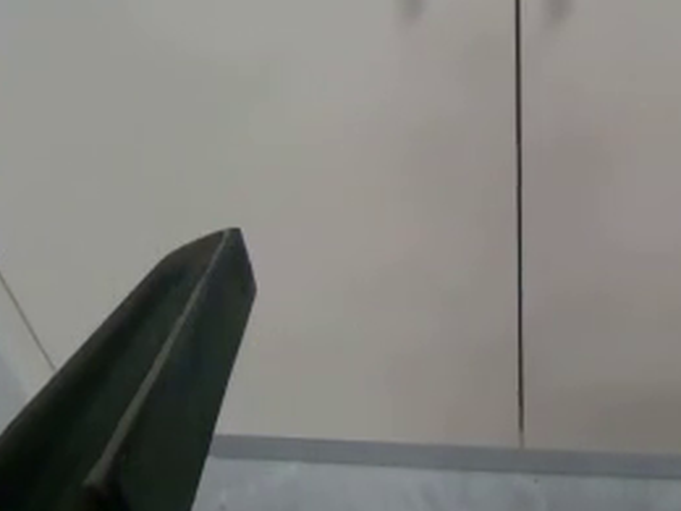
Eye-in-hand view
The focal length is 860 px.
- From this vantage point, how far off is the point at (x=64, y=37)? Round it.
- 50 cm, roughly.
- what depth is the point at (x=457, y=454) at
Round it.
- The camera is 76 cm from the point at (x=457, y=454).
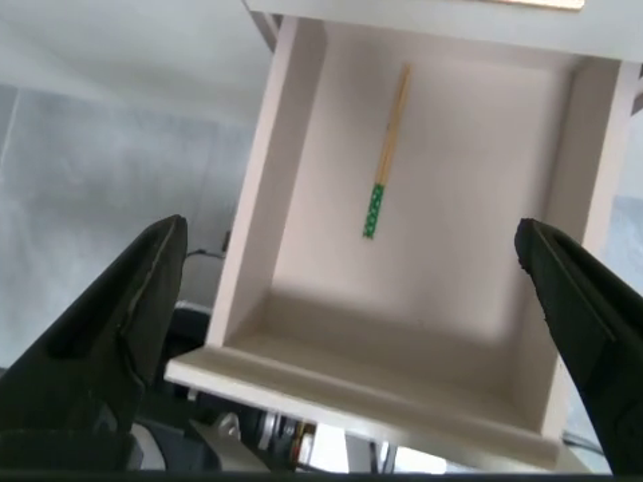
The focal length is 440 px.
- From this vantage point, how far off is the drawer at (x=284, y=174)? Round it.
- 53 cm, roughly.
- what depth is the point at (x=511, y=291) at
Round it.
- The camera is 53 cm from the point at (x=511, y=291).
